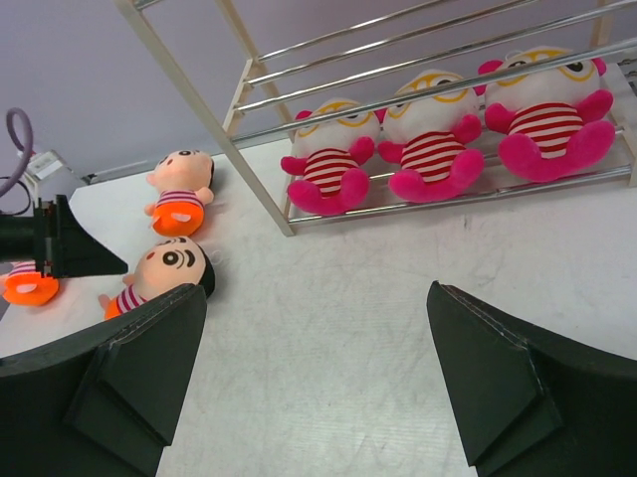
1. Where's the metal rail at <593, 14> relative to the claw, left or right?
The answer is right.
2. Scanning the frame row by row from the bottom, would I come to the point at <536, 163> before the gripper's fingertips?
No.
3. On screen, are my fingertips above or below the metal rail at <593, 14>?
The fingertips appear below the metal rail at <593, 14> in the picture.
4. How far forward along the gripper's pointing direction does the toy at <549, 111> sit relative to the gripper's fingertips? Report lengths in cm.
About 30.6 cm along the axis.
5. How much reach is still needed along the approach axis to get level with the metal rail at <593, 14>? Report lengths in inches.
12.2 in forward.
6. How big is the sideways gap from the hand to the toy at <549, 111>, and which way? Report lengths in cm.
Estimate: 26.4 cm to the right.
